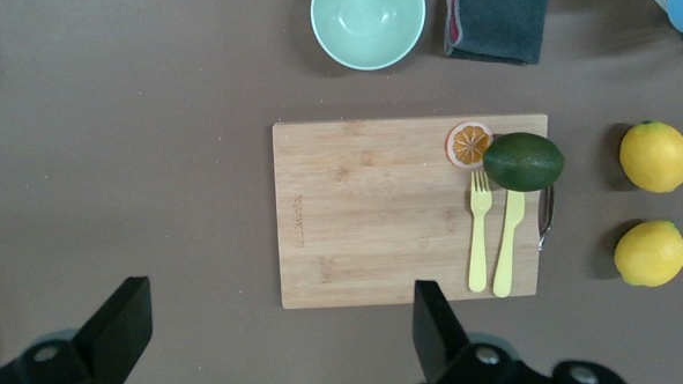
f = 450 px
The cutting board at (373,200) is located 39.1cm from the end effector's fingertips.
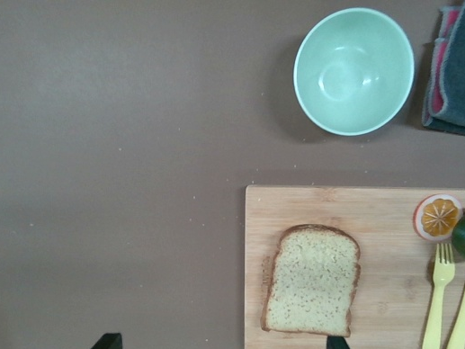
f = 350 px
The cutting board at (388,310) is located 35.6cm from the end effector's fingertips.
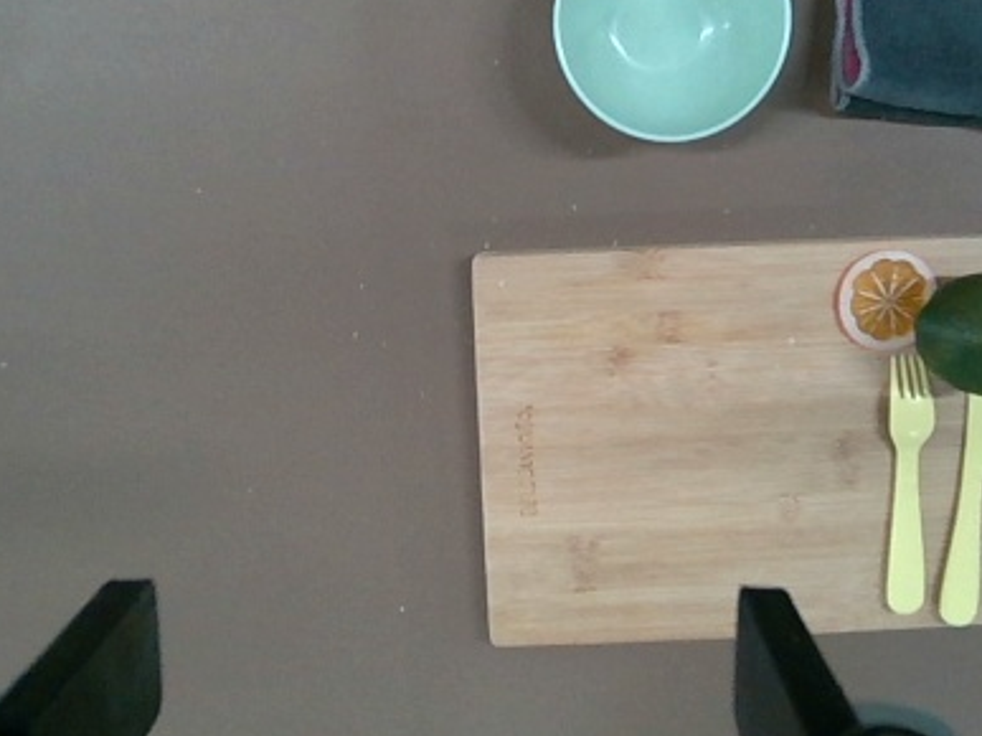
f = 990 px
The cutting board at (681,412) is located 41.8cm from the end effector's fingertips.
